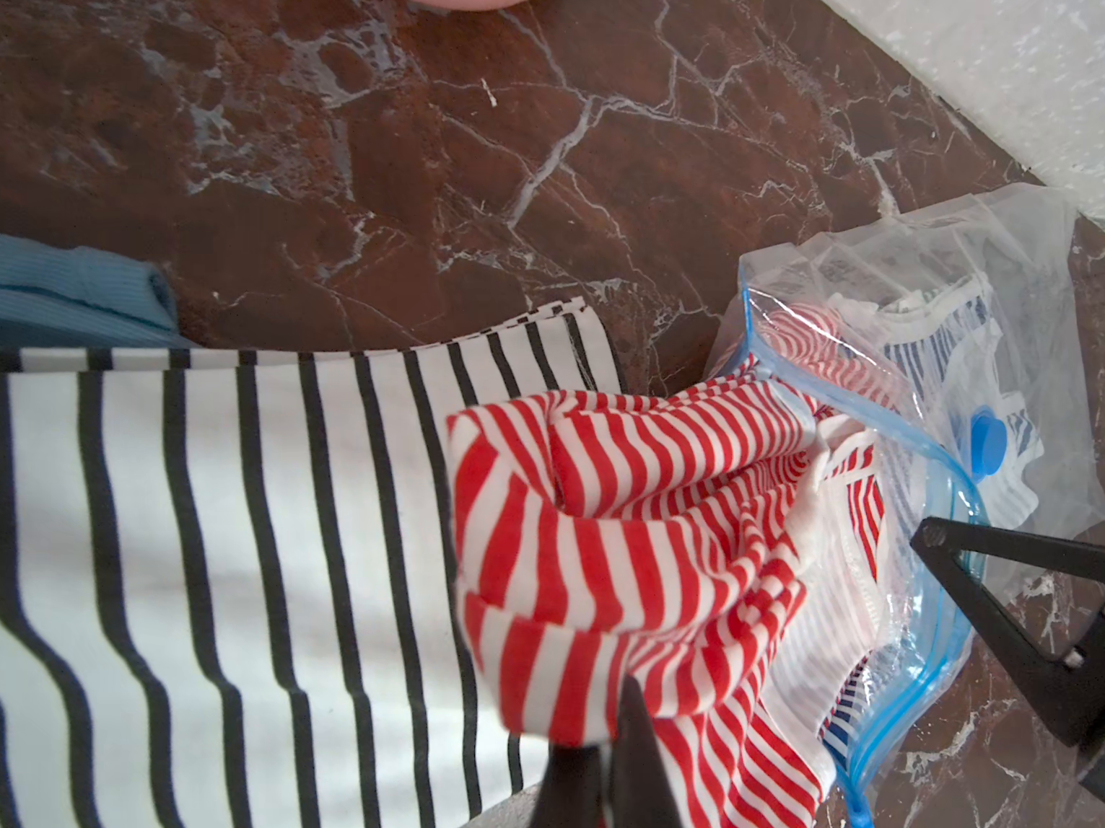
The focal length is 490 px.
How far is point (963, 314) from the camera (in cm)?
36.4
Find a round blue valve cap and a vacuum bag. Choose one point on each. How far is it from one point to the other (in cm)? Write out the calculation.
Round blue valve cap: at (989, 442), depth ≈ 35.1 cm
Vacuum bag: at (1021, 300), depth ≈ 41.2 cm
Offset across the image ≈ 13.5 cm
Depth offset = 41.2 - 35.1 = 6.1 cm
Straight-line distance = √(offset across the image² + depth offset²) = √(13.5² + 6.1²) = 14.8 cm
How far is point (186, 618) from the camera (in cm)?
14.2
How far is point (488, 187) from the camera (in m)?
0.227
